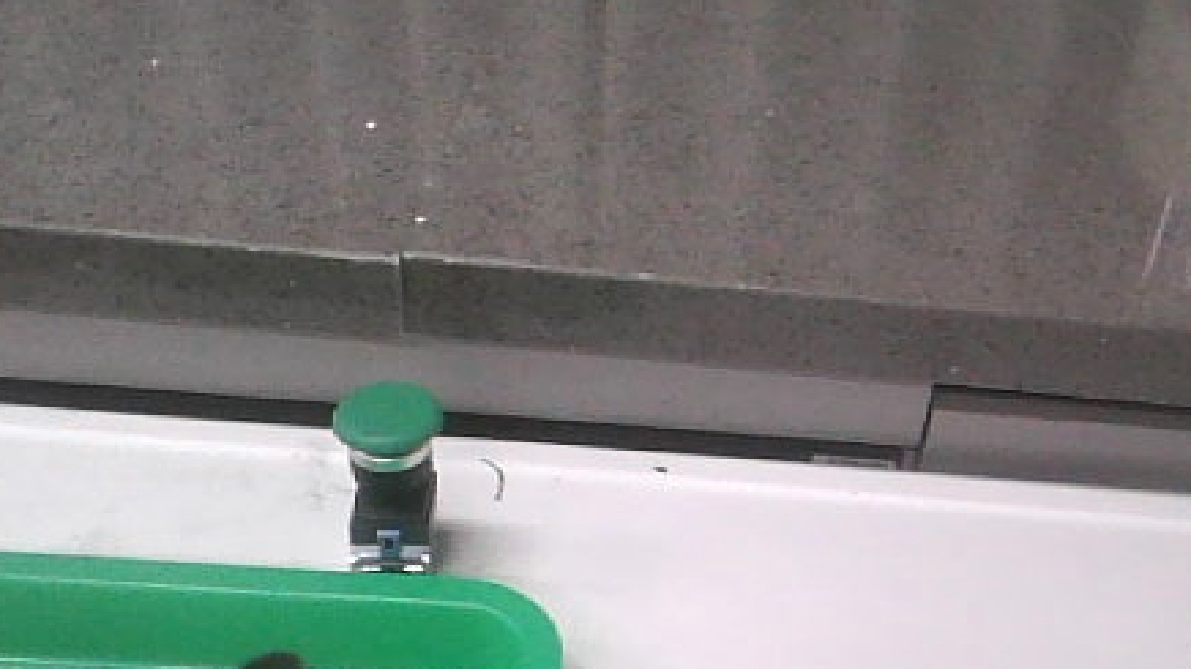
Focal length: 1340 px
Tell me how wide the green button at pixel x=386, y=419 is. Measure in cm. Just the number. -> 3.7
